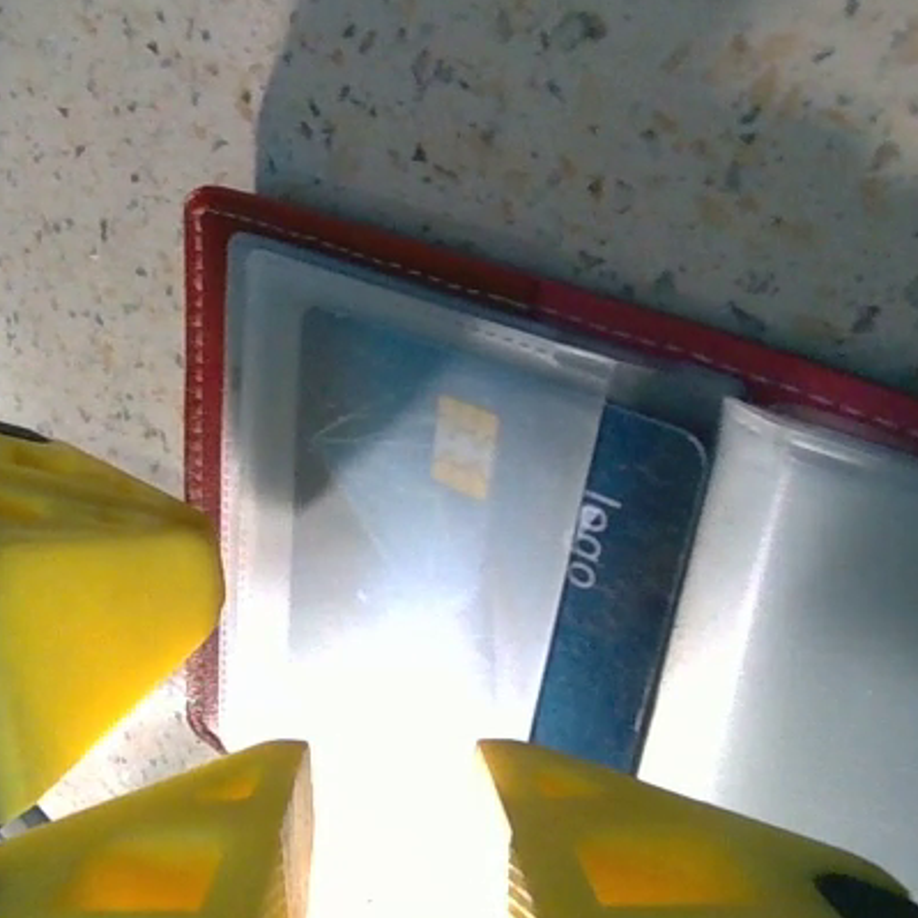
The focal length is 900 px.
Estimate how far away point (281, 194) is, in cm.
12.7
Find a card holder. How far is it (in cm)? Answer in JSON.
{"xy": [905, 649], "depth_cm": 7.7}
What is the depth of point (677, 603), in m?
0.092
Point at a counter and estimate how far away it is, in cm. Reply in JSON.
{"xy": [675, 28], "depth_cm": 8.4}
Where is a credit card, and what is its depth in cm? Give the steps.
Position in the image: (617, 580)
Opposite edges: (566, 574), (675, 601)
Size in the image = √((675 − 566)² + (601 − 574)²) = 112 px
Actual size ≈ 1.2 cm
Depth = focal length × actual size / size in the image = 900 × 1.2 / 112 = 9.6 cm
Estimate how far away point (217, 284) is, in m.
0.131
